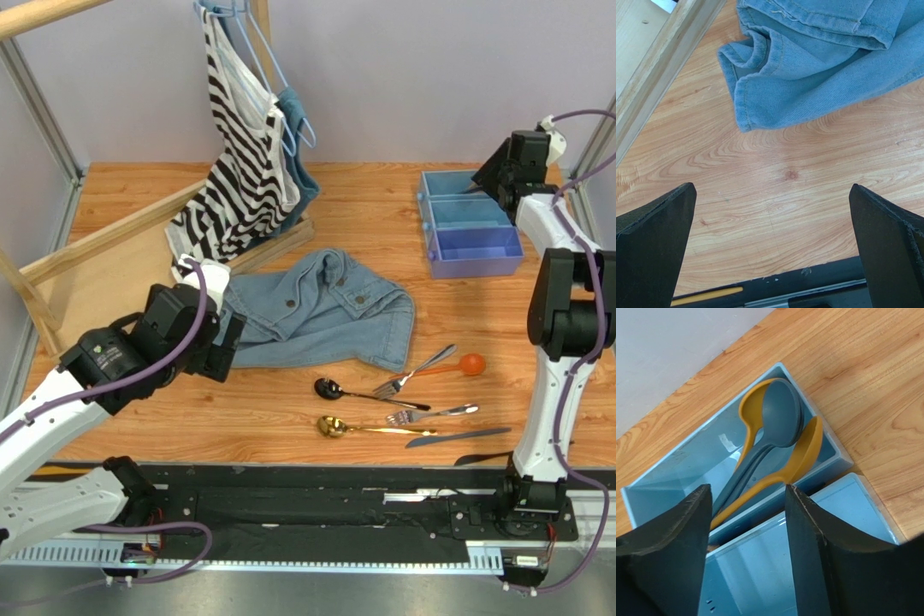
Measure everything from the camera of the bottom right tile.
* **the grey-blue spoon at pixel <780, 410> axial distance ahead of gripper (meters):** 0.06
* **lateral correction for the grey-blue spoon at pixel <780, 410>:** right
